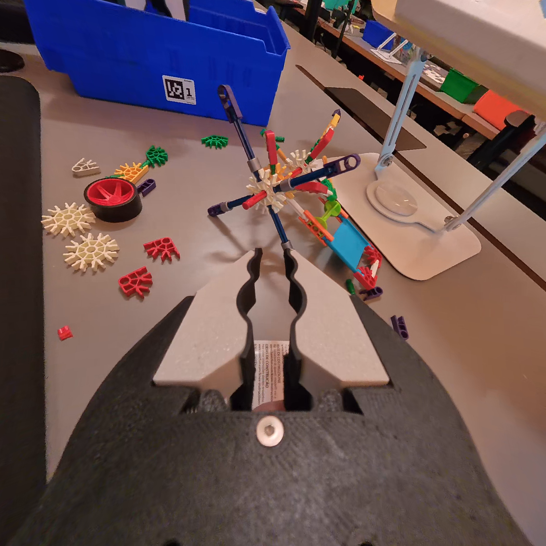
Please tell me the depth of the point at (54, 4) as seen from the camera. 0.238 m
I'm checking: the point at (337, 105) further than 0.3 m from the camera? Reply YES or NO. YES
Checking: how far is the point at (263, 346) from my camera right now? 0.171 m
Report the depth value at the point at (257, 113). 0.355 m
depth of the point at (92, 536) 0.037 m
